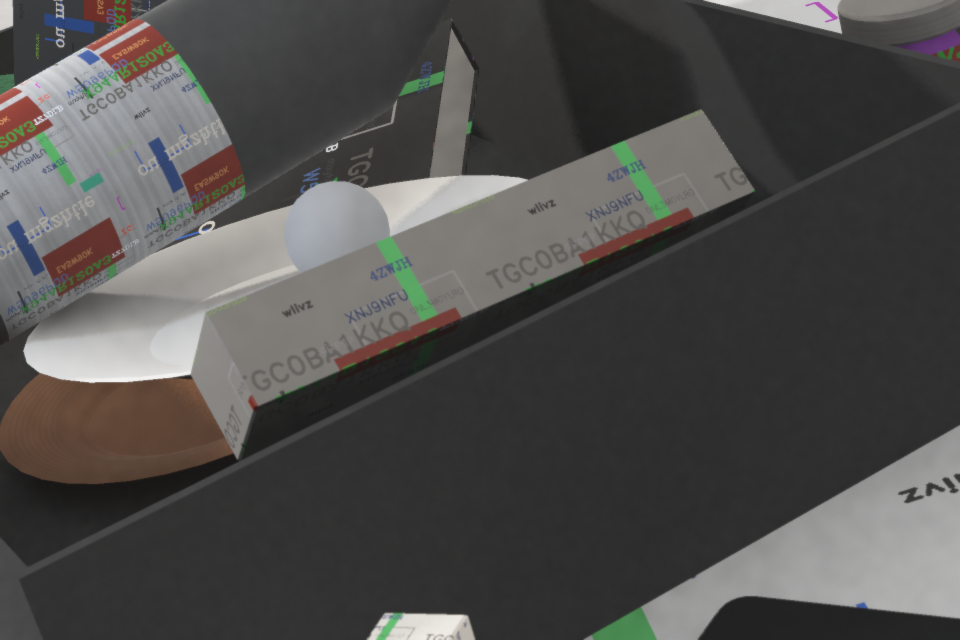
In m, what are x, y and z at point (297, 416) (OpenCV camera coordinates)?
(-0.061, 0.032, 0.739)

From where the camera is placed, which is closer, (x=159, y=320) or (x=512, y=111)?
(x=159, y=320)

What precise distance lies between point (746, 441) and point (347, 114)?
249mm

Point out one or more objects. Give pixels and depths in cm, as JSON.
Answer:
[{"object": "box", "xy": [455, 281], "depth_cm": 74.5}]

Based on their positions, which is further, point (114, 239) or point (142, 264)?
point (142, 264)

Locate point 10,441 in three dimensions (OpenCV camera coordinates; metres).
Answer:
(-0.210, 0.054, 0.987)

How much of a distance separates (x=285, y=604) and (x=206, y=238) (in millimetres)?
311

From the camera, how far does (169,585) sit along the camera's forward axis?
678 mm

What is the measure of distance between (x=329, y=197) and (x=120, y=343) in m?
0.104

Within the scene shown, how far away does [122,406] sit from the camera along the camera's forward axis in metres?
1.015

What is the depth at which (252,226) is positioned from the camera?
982 millimetres

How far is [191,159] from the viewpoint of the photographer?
89.4cm

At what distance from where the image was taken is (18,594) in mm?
666

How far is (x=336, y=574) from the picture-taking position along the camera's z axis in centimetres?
70.8

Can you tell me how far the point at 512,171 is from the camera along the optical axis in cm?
116.4

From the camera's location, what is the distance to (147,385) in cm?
102.9

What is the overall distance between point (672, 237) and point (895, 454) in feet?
0.396

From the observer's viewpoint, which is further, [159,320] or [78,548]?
[159,320]
